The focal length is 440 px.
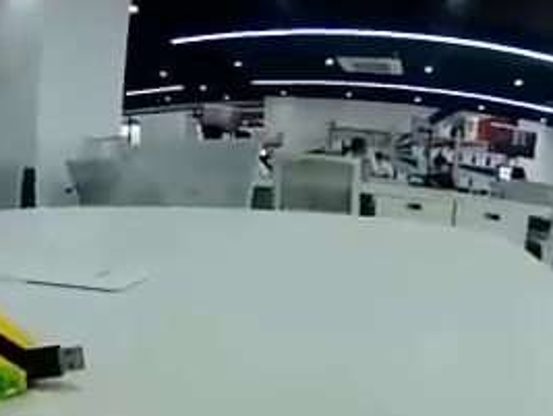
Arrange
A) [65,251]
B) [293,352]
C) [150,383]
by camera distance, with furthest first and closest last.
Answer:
[65,251], [293,352], [150,383]

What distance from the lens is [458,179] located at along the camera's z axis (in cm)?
582.3

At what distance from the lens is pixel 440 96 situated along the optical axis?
19.003 feet

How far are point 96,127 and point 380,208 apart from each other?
2.315 metres

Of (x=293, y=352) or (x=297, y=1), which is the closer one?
(x=293, y=352)

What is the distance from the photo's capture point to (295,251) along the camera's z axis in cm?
52.7

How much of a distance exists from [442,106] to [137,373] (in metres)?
6.294

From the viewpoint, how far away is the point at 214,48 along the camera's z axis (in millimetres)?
5808

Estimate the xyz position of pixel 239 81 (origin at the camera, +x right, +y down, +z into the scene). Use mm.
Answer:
(-523, -1794, 5945)

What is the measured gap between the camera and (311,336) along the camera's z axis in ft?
0.866

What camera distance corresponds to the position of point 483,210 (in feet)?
6.633

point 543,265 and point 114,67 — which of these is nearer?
point 543,265

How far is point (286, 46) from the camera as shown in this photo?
5665 millimetres

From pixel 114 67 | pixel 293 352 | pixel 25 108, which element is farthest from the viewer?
pixel 114 67

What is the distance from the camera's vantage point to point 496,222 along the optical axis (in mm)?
1985

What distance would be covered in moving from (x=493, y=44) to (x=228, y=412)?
5395 mm

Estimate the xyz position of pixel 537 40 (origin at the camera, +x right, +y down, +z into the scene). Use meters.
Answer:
(2.949, -2.177, 4.228)

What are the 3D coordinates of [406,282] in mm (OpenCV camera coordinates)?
(125, 69, 400)

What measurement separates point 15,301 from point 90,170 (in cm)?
241.2

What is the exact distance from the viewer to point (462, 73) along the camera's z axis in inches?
223.84

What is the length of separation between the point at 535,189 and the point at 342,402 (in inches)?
152.34

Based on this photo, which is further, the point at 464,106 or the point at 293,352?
the point at 464,106

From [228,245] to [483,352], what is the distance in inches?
14.28
